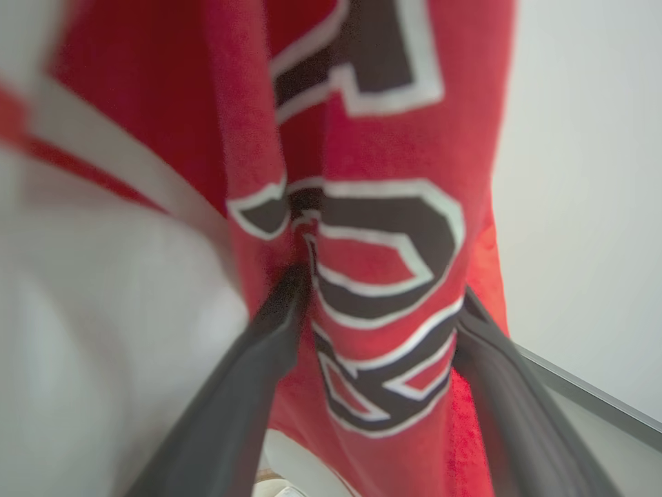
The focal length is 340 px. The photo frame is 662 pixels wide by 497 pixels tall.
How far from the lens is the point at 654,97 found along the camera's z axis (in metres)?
0.409

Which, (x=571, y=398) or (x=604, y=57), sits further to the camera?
(x=571, y=398)

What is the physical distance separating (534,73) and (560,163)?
0.476 ft

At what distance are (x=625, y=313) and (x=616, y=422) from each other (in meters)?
0.273

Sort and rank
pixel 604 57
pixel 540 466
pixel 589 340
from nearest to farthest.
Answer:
pixel 540 466 → pixel 604 57 → pixel 589 340

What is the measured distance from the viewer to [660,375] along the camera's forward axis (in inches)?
19.49

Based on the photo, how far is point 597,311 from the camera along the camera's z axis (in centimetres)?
54.5

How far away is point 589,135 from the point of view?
0.480 meters

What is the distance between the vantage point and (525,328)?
657 mm

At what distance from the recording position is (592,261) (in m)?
0.529

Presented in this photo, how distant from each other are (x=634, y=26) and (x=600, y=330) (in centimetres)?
46.6

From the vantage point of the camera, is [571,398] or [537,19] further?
[571,398]

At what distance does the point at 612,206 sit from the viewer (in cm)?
48.6

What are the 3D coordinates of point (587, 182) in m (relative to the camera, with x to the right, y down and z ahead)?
(0.403, -0.106, 0.502)

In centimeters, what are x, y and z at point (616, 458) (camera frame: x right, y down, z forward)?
(52.9, 38.9, 53.8)

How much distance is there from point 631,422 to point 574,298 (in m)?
0.314

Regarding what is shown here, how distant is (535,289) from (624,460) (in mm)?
356

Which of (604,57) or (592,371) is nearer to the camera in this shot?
(604,57)

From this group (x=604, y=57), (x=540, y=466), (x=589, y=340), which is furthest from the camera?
(x=589, y=340)

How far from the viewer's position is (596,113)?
46.3cm

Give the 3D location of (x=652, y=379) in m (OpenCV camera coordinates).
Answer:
(0.555, 0.225, 0.507)

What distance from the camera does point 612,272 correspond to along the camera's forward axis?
512 mm

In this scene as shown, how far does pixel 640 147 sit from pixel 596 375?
1.364 feet
